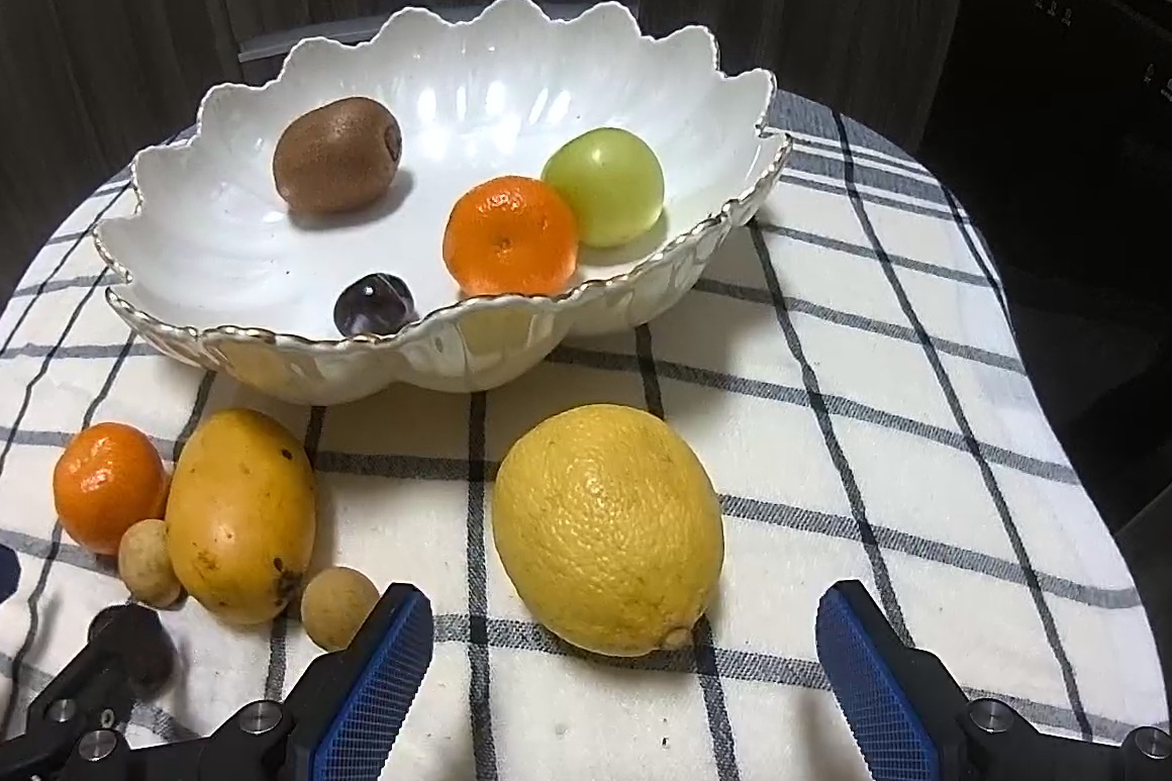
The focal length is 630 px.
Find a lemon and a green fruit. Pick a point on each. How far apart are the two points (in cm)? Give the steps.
Lemon: pixel (605, 509), depth ≈ 12.8 cm
Green fruit: pixel (605, 172), depth ≈ 21.5 cm
Offset in the image plane ≈ 10.9 cm
Depth offset = 21.5 - 12.8 = 8.7 cm
Total distance = sqrt(offset in the image plane^2 + depth offset^2) = sqrt(10.9^2 + 8.7^2) = 13.9 cm
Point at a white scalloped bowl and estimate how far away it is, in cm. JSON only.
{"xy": [229, 285], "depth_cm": 22.5}
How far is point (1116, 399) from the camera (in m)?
0.390
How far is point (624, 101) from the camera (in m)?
0.288
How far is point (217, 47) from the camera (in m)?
0.646
